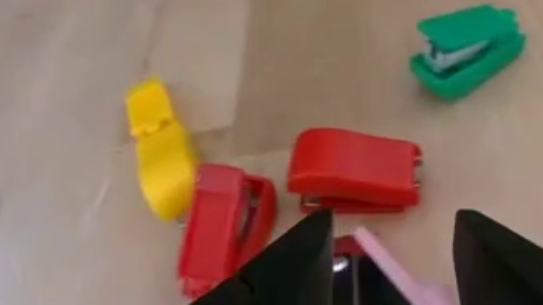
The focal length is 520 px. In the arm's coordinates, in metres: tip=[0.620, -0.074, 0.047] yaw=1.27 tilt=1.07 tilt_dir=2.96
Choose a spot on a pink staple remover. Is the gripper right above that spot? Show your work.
Pink staple remover: pixel (397, 284)
Going straight down, the gripper lands at: (409, 291)
Offset right in the image ≈ -0.003 m
Offset up in the image ≈ 0.002 m
Image right, in the arm's axes = (cos(yaw), sin(yaw)) = (cos(1.27), sin(1.27)) = (0.296, 0.955)
Image up, in the arm's axes = (-sin(yaw), cos(yaw)) = (-0.955, 0.296)
Move = offset right × image right + offset up × image up = -0.003 × (0.296, 0.955) + 0.002 × (-0.955, 0.296) = (-0.003, -0.002) m
Target = tip + move = (0.620, -0.074) + (-0.003, -0.002) = (0.617, -0.076) m
Distance to move = √((-0.003)² + (-0.002)²) = 0.004 m
Lined up (within 0.02 m)? 0.004 < 0.02, so yes
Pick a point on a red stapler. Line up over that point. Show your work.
Red stapler: pixel (355, 169)
Going straight down, the gripper lands at: (409, 291)
Offset right in the image ≈ -0.012 m
Offset up in the image ≈ 0.034 m
Image right, in the arm's axes = (cos(yaw), sin(yaw)) = (cos(1.27), sin(1.27)) = (0.296, 0.955)
Image up, in the arm's axes = (-sin(yaw), cos(yaw)) = (-0.955, 0.296)
Move = offset right × image right + offset up × image up = -0.012 × (0.296, 0.955) + 0.034 × (-0.955, 0.296) = (-0.036, -0.001) m
Target = tip + move = (0.620, -0.074) + (-0.036, -0.001) = (0.584, -0.075) m
Distance to move = √((-0.036)² + (-0.001)²) = 0.036 m
Lined up before the move (within 0.02 m)? 0.036 ≥ 0.02, so no
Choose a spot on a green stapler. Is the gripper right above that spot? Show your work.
Green stapler: pixel (469, 50)
Going straight down, the gripper lands at: (409, 291)
Offset right in the image ≈ 0.028 m
Offset up in the image ≈ 0.077 m
Image right, in the arm's axes = (cos(yaw), sin(yaw)) = (cos(1.27), sin(1.27)) = (0.296, 0.955)
Image up, in the arm's axes = (-sin(yaw), cos(yaw)) = (-0.955, 0.296)
Move = offset right × image right + offset up × image up = 0.028 × (0.296, 0.955) + 0.077 × (-0.955, 0.296) = (-0.065, 0.050) m
Target = tip + move = (0.620, -0.074) + (-0.065, 0.050) = (0.555, -0.024) m
Distance to move = √((-0.065)² + 0.050²) = 0.082 m
Lined up (within 0.02 m)? 0.082 ≥ 0.02, so no
